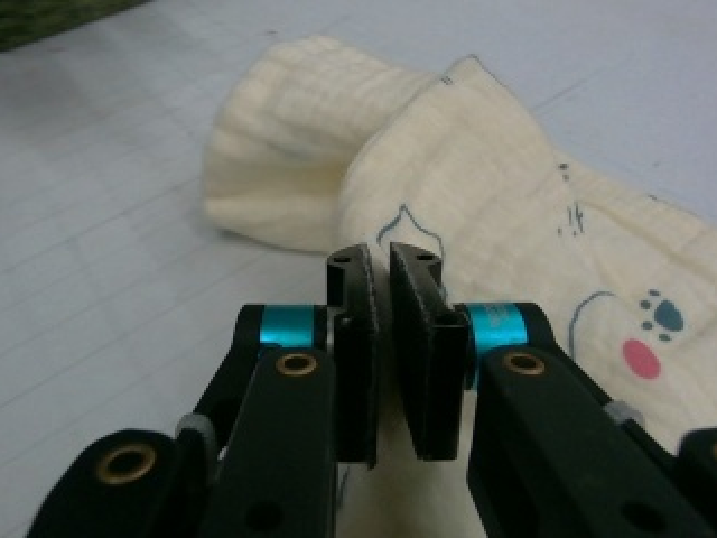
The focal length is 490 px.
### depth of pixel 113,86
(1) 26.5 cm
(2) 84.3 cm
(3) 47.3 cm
1

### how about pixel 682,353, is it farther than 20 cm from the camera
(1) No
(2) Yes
1

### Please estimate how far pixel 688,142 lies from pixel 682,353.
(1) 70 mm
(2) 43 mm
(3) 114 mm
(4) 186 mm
3

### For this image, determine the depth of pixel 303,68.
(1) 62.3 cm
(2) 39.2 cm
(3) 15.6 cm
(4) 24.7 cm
3

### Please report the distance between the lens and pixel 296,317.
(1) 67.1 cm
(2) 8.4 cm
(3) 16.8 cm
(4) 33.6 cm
2

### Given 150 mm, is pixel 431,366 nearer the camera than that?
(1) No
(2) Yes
2

